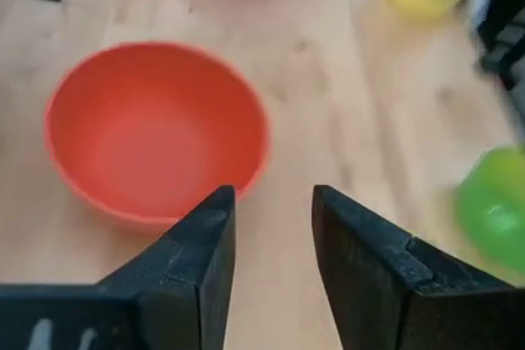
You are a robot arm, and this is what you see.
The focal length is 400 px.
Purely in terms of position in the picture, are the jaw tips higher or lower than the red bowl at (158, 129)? lower
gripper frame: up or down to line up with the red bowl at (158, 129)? down
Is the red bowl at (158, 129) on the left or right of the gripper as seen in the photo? left
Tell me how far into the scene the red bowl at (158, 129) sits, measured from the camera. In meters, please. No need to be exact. 0.33
